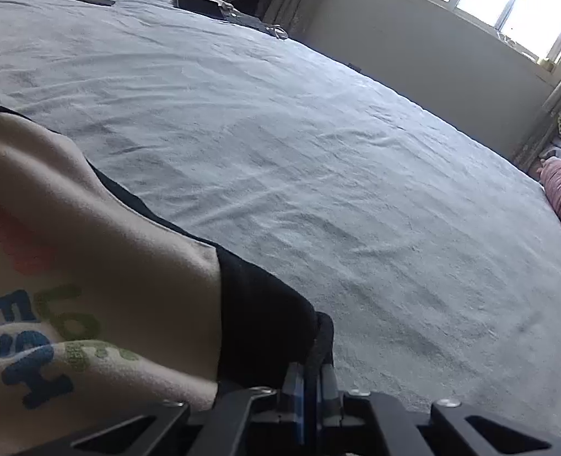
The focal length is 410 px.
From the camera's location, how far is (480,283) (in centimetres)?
38.7

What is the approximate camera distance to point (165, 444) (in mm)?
70

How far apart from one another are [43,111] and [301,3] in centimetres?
223.2

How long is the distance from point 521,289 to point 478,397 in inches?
9.25

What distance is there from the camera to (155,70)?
532 mm

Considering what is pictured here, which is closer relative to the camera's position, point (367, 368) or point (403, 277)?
point (367, 368)

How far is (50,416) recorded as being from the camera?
0.390 ft

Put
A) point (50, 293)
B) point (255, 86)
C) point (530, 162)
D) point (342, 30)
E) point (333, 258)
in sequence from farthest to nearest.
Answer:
1. point (342, 30)
2. point (530, 162)
3. point (255, 86)
4. point (333, 258)
5. point (50, 293)

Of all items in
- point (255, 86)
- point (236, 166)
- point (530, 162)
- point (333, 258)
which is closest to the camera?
point (333, 258)

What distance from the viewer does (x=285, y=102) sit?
0.626m

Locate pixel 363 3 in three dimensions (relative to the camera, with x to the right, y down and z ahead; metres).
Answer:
(0.461, -1.341, 2.139)

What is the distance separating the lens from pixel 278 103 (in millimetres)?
604

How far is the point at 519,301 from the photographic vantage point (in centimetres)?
39.1

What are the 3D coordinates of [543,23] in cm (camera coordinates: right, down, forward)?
(152.0, -128.2, 186.5)

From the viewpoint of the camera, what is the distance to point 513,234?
576 millimetres

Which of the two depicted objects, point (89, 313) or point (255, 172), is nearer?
point (89, 313)

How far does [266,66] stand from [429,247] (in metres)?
0.572

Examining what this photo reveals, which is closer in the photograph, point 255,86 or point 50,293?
point 50,293

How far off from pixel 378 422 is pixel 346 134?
0.570 m

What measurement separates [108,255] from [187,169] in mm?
180

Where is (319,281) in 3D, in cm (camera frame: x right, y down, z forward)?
(2.7, 3.7, 28.2)

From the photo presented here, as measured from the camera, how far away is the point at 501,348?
0.302m

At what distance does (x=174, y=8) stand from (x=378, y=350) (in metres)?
1.226
